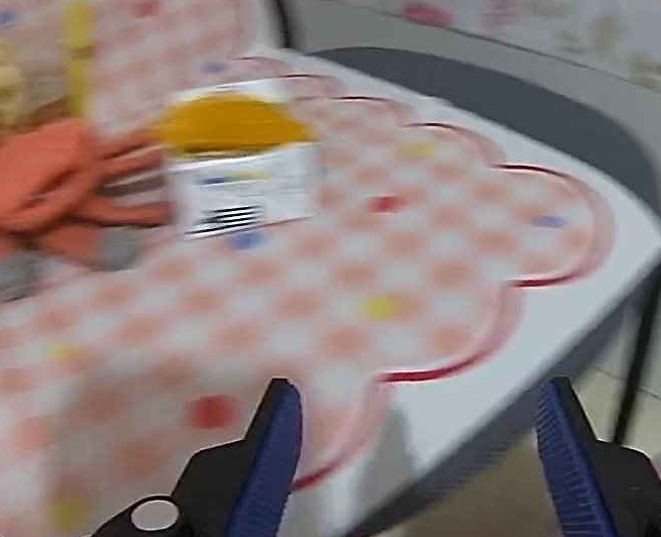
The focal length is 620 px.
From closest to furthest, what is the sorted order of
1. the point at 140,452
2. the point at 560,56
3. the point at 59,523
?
the point at 59,523, the point at 140,452, the point at 560,56

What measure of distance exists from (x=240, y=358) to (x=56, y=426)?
0.254 feet

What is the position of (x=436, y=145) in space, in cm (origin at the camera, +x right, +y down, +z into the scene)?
(6.2, -7.2, 35.9)

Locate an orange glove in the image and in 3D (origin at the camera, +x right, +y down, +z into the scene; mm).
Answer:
(47, 191), at (-135, -35, 273)

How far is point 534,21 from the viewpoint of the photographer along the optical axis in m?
0.608

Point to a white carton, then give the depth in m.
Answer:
[244,186], 0.294 m

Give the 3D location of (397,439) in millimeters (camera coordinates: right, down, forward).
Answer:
(23, 61, 217)

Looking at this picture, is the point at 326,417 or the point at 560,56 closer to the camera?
the point at 326,417

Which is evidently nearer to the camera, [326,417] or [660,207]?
[326,417]

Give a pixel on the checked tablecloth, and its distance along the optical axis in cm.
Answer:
(310, 292), 27.1 cm

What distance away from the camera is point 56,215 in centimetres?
27.3

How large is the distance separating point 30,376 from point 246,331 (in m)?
0.092

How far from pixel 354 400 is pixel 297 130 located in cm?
16.3

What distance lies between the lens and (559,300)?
0.857ft

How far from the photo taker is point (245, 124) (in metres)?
0.326

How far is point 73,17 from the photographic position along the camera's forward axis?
0.412 m

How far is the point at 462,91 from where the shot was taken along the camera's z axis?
41.1cm

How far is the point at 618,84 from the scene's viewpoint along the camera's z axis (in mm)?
578

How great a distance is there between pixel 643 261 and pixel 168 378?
229mm

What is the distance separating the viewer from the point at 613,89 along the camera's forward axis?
585mm
